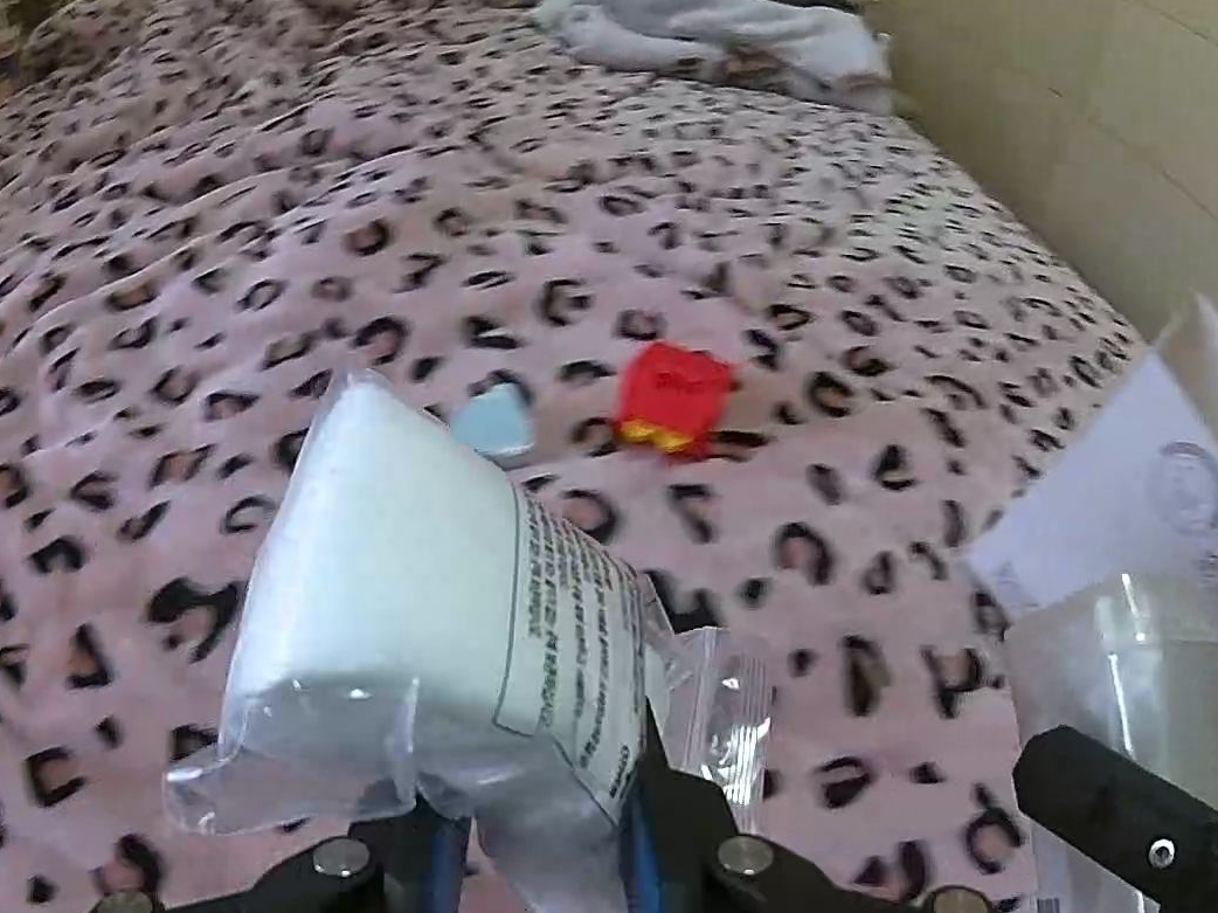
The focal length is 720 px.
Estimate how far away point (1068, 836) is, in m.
0.098
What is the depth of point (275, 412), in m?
0.368
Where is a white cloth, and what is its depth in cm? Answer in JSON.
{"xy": [630, 12], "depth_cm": 81.3}
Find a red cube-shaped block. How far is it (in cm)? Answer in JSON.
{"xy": [676, 392], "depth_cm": 34.5}
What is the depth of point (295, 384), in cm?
38.2
